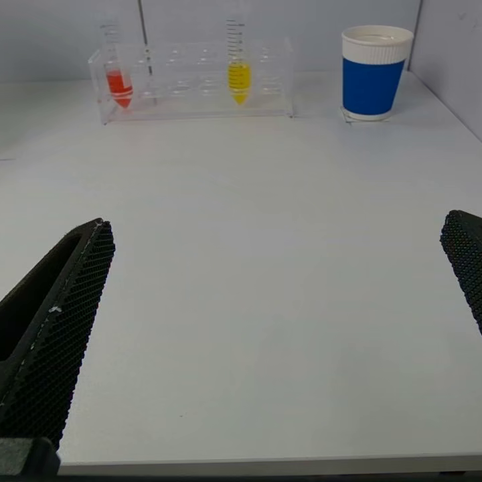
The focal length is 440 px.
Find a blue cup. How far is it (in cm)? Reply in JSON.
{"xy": [376, 44], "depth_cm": 44.8}
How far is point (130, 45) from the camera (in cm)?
62.7
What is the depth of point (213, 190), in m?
0.401
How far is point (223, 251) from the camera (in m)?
0.331
